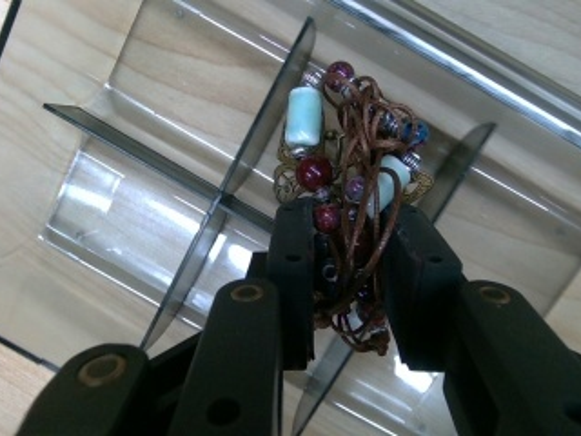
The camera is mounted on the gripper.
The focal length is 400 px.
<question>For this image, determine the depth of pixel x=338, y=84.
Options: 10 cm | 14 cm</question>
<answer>10 cm</answer>
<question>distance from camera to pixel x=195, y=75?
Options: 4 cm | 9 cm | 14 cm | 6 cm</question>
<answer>14 cm</answer>
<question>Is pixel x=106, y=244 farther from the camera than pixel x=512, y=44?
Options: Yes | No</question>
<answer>Yes</answer>
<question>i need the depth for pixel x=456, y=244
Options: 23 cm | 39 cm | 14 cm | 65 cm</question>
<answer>14 cm</answer>
